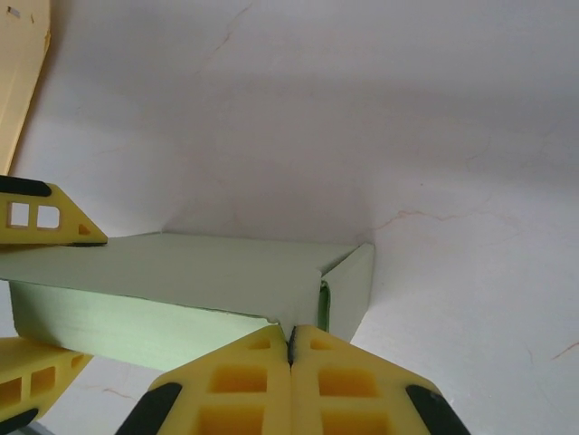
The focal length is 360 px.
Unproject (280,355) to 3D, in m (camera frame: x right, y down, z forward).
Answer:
(-0.001, 0.029, 0.074)

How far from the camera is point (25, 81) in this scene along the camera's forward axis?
0.306m

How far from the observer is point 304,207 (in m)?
0.222

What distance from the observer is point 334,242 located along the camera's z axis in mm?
215

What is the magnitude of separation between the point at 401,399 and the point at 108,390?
0.300 m

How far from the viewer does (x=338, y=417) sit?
5.8 centimetres

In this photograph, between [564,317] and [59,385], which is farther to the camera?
[564,317]

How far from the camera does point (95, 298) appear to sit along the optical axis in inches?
4.51

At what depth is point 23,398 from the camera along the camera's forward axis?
14.1 cm

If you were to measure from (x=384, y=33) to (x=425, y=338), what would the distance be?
174mm

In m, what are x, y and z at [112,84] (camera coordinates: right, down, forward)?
(-0.137, -0.104, 0.277)

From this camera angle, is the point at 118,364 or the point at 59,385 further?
the point at 118,364

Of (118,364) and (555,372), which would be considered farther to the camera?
(118,364)

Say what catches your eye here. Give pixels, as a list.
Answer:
- pale green paper box [182, 273]

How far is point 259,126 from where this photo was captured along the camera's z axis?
9.13 inches

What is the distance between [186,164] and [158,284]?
0.148 m

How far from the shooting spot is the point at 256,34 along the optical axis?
0.759ft

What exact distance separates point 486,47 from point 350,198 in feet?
0.346
